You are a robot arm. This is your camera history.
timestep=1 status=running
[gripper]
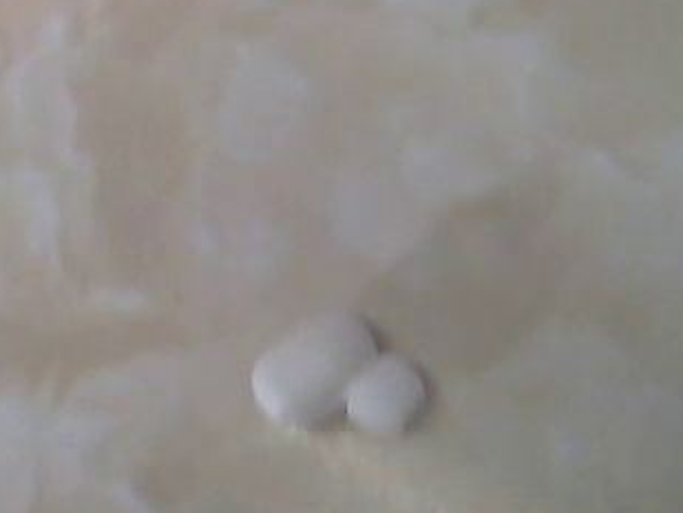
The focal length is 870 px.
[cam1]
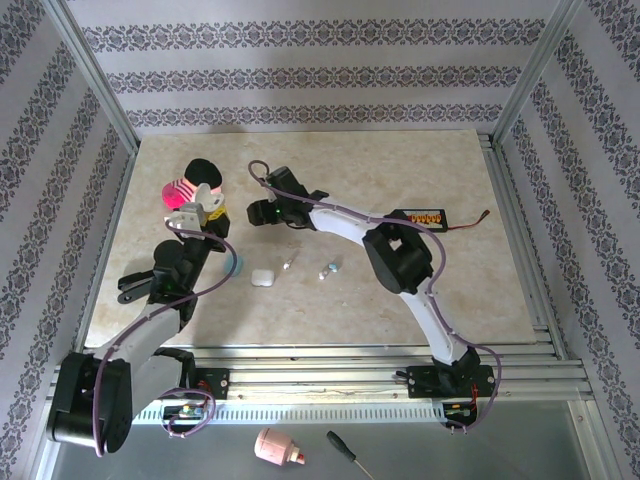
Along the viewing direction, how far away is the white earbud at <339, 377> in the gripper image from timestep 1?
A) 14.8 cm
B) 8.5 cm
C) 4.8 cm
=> A
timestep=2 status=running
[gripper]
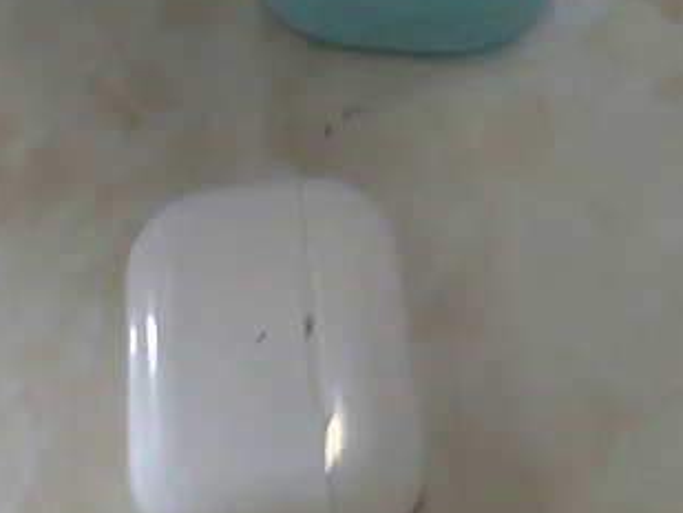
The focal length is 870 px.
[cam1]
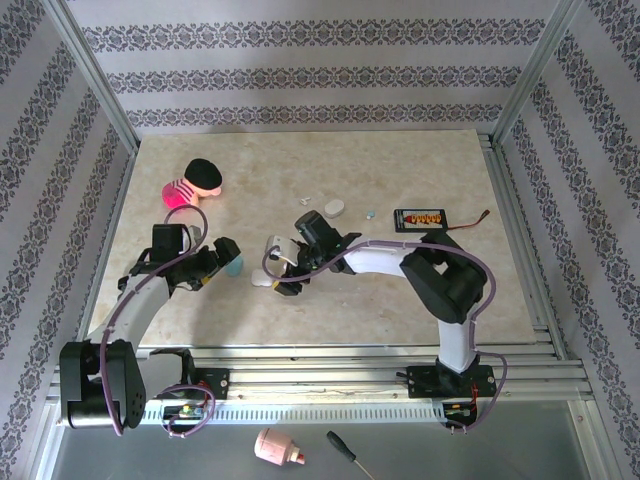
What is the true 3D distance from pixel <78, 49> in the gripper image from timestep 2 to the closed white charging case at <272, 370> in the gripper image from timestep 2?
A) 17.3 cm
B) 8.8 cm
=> B
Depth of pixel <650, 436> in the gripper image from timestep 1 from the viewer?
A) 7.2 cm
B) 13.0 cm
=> B
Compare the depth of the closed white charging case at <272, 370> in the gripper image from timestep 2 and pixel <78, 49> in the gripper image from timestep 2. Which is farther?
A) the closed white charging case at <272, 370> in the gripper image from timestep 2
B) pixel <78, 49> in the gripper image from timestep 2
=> B
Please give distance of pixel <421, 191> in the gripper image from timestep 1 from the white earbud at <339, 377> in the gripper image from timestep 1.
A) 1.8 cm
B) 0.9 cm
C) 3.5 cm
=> C
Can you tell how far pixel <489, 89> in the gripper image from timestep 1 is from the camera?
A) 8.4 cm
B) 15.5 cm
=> B
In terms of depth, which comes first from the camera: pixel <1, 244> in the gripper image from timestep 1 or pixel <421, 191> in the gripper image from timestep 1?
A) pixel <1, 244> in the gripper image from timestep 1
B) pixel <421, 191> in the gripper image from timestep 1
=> B
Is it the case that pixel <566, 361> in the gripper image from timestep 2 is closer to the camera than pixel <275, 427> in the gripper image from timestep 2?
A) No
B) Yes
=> A
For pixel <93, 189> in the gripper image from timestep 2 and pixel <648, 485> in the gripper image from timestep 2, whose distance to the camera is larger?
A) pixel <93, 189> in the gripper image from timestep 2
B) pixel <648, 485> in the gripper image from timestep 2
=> A
